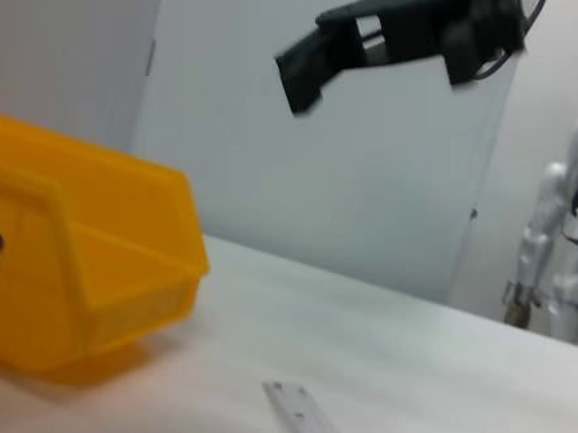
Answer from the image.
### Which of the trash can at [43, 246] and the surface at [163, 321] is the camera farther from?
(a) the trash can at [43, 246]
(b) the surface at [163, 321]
b

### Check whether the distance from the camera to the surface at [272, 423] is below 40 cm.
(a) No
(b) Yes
a

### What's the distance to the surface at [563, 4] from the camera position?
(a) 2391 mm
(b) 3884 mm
a

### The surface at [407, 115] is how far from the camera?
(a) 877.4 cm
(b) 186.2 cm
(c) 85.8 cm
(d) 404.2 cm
c

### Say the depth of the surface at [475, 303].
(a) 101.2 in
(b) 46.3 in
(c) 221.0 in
a

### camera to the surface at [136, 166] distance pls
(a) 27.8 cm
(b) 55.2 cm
b

